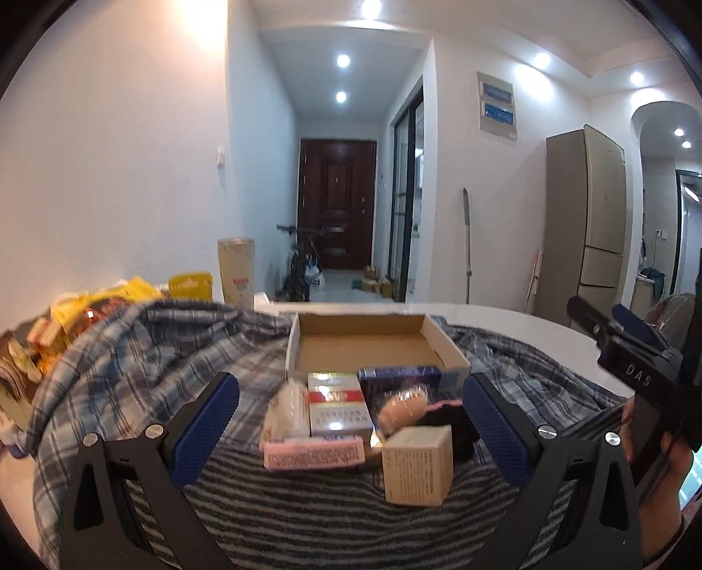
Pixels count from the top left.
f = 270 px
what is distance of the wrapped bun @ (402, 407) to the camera 24.6 cm
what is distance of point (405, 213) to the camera 264.2 cm
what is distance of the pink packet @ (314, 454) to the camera 16.6 cm
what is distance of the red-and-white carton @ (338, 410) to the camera 23.8 cm
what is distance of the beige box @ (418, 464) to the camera 15.3 cm
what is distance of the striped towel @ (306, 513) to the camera 13.5 cm
